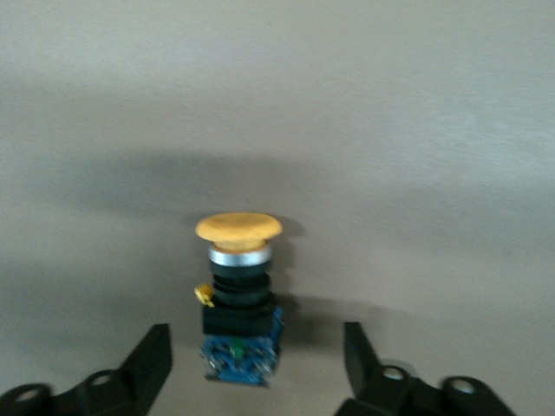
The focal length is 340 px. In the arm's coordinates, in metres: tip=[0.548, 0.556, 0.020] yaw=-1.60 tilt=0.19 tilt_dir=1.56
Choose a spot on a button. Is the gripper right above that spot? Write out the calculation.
Button: at (238, 290)
Spot straight below the gripper: (257, 331)
Gap right in the picture ≈ -0.006 m
Gap up in the picture ≈ 0.024 m
Picture right, in the arm's axes = (cos(yaw), sin(yaw)) = (cos(-1.60), sin(-1.60)) = (-0.029, -1.000)
Picture up, in the arm's axes = (-sin(yaw), cos(yaw)) = (1.000, -0.029)
Move = gap right · picture right + gap up · picture up = -0.006 · (-0.029, -1.000) + 0.024 · (1.000, -0.029) = (0.024, 0.005) m
Goal = tip + move = (0.548, 0.556) + (0.024, 0.005) = (0.572, 0.561) m
Distance to move = √(0.024² + 0.005²) = 0.025 m
Lined up (within 0.02 m)? 0.025 ≥ 0.02, so no
